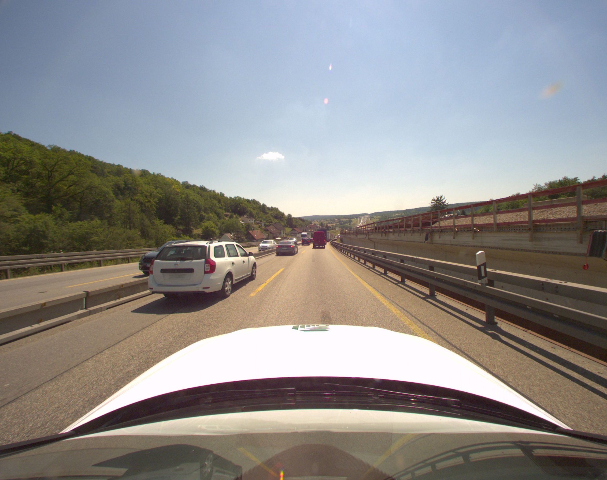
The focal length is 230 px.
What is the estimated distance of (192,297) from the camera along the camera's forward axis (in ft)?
15.2

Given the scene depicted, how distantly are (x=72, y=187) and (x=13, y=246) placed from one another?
76.2 feet

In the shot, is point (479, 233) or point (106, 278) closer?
point (106, 278)

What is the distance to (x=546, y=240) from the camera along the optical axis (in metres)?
8.92

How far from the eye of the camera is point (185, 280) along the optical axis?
15.7 feet

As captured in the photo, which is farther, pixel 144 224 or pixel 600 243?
pixel 144 224

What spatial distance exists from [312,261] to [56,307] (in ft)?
40.6

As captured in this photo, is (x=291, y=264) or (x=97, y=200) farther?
(x=97, y=200)

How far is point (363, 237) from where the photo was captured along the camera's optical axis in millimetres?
41193

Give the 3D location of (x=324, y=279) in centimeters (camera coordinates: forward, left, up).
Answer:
(868, -65, -152)

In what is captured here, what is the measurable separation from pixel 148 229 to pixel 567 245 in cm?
7543

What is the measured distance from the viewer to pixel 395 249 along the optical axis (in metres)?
28.0

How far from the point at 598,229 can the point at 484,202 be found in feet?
15.5

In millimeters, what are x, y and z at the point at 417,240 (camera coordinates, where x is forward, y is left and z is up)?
(19673, -9506, -150)

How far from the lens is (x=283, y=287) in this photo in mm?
7307

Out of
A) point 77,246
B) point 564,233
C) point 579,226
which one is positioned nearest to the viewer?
point 579,226

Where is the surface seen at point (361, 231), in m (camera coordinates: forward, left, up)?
(42.69, -10.20, 1.26)

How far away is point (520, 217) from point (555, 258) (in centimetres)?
375

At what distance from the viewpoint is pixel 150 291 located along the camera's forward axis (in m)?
4.77

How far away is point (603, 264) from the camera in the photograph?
723 cm

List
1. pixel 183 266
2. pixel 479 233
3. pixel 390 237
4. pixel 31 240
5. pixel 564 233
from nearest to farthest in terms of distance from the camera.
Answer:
1. pixel 183 266
2. pixel 564 233
3. pixel 479 233
4. pixel 390 237
5. pixel 31 240

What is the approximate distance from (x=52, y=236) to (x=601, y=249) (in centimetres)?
6467

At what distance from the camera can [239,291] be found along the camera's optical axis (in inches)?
267
